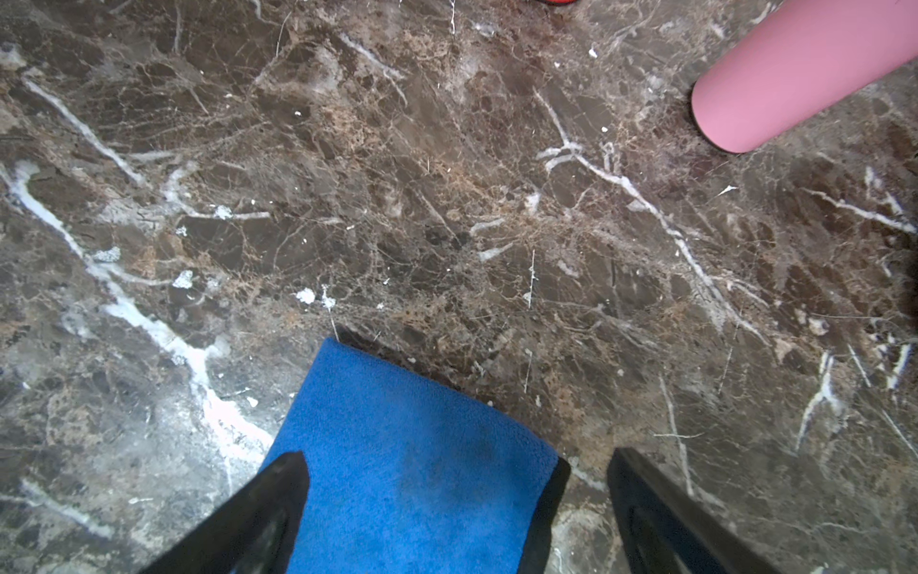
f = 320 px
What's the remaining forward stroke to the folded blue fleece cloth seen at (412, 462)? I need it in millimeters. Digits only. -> 44
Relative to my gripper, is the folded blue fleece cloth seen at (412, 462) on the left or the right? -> left
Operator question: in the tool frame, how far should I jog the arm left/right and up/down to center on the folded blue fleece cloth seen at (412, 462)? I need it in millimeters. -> 24 to the left; 58 down
